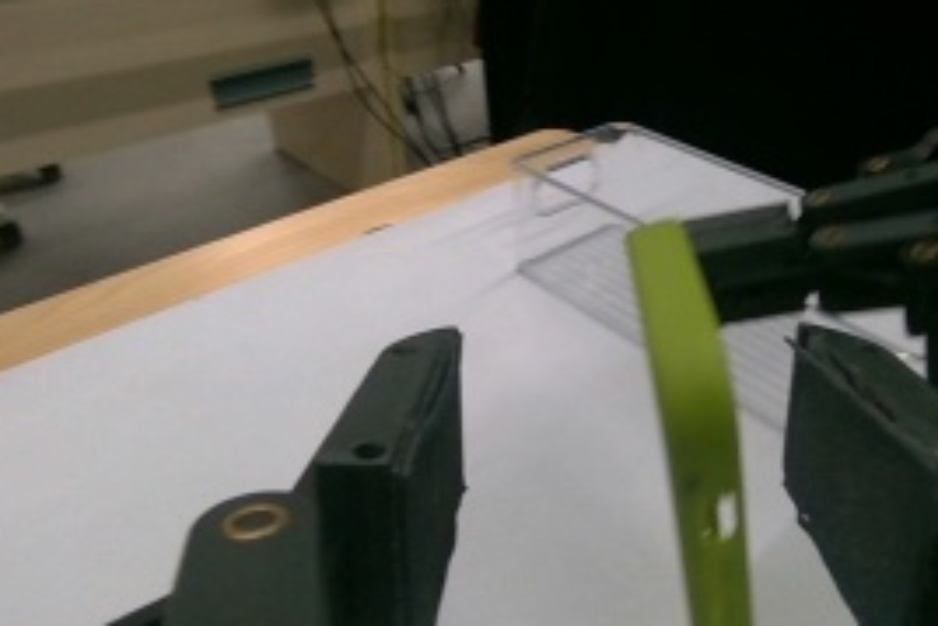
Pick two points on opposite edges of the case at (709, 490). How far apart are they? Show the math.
Actual size ≈ 1.3 cm
Edges: (672, 497), (741, 486)
Size in pixels = √((741 - 672)² + (497 - 486)²) = 70 px
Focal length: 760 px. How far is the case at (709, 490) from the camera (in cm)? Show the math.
Distance = focal length × actual size / size in pixels = 760 × 1.3 / 70 = 14.1 cm
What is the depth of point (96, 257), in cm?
167.8
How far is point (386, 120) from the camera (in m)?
1.737
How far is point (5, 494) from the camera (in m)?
0.326
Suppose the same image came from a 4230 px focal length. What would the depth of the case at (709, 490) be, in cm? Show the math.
Distance = focal length × actual size / size in pixels = 4230 × 1.3 / 70 = 78.6 cm
